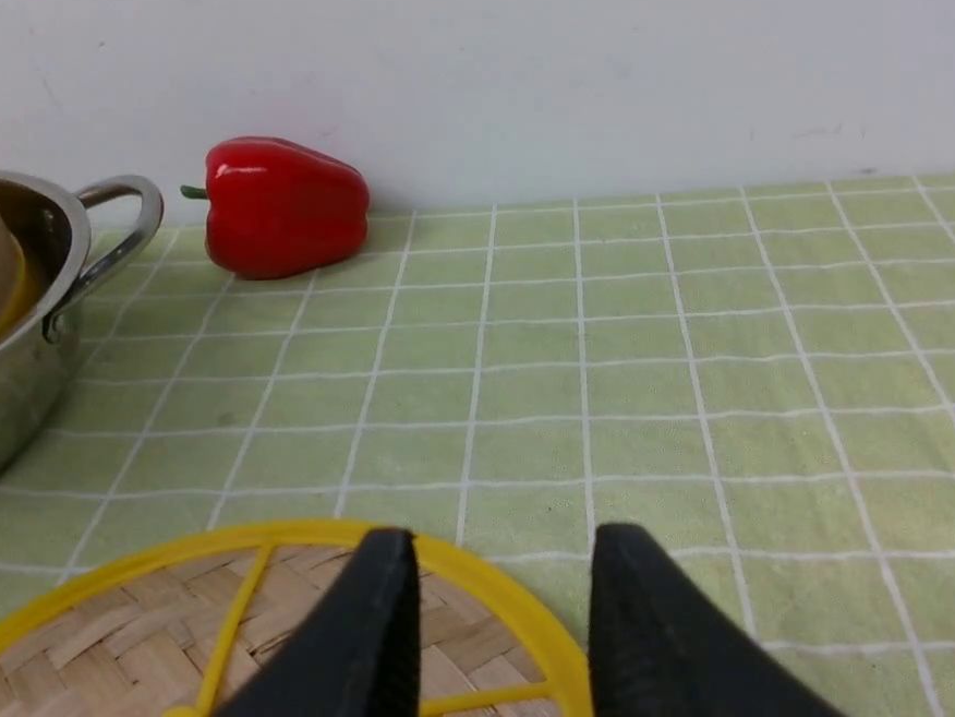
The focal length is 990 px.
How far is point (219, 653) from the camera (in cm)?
26.8
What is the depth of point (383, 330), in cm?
44.4
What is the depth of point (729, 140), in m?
0.54
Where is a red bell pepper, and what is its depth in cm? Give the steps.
Location: (289, 196)
Edge pixels: (206, 224), (360, 177)
Apparent span = √((360 - 206)² + (224 - 177)²) = 161 px
Real span ≈ 8.5 cm
Distance = focal length × real span / apparent span = 990 × 8.5 / 161 = 52.3 cm
